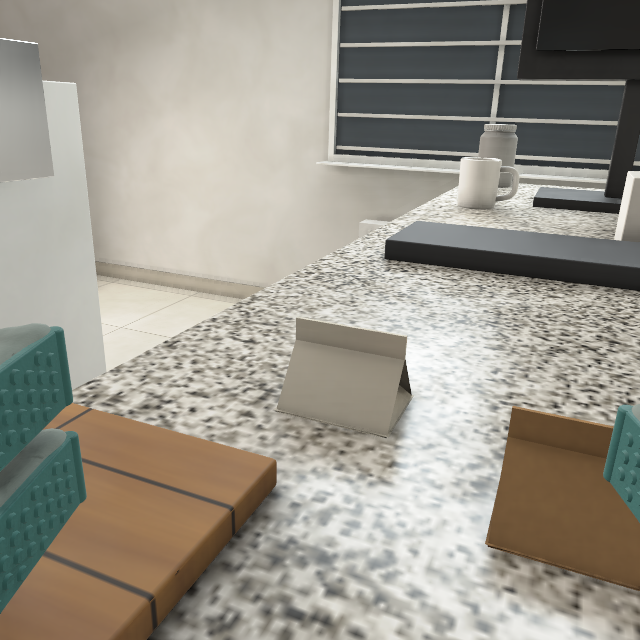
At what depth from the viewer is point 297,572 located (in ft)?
0.724

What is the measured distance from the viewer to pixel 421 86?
104.25 inches

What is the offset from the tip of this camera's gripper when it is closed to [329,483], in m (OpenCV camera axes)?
(0.000, 0.053, 0.144)

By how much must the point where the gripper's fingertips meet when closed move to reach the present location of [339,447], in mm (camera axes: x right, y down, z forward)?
(6, 43, 173)

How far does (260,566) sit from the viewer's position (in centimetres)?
22.3

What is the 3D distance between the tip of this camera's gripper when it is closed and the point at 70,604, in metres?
0.120

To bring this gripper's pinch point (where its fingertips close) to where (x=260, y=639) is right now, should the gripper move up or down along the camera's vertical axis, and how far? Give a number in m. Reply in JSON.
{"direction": "down", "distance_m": 0.082}

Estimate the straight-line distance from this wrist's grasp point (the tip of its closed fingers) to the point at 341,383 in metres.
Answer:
0.201

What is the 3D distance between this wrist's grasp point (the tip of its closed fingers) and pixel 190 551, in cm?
11.1

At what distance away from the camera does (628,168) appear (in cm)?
113.5

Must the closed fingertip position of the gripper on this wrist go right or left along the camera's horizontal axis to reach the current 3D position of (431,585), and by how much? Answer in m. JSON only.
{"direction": "right", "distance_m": 0.038}

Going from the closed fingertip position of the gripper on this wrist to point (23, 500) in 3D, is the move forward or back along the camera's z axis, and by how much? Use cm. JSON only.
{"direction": "back", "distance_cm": 1.8}

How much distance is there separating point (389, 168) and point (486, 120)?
0.469m

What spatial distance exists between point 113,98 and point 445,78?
1920 mm

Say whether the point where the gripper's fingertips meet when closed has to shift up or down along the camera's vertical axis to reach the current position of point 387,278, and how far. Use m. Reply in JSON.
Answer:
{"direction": "up", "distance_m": 0.069}

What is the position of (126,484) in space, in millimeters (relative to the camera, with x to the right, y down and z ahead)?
(-82, 70, 244)

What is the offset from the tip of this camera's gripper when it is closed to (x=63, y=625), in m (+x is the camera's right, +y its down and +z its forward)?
(-0.083, 0.070, 0.047)

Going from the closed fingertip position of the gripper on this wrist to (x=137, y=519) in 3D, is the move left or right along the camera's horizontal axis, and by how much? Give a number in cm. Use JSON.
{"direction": "left", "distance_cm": 7.5}

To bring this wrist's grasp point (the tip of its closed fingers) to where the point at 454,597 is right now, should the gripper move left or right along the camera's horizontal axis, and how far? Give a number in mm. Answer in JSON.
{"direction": "right", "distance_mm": 45}

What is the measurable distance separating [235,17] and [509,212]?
2.390 metres
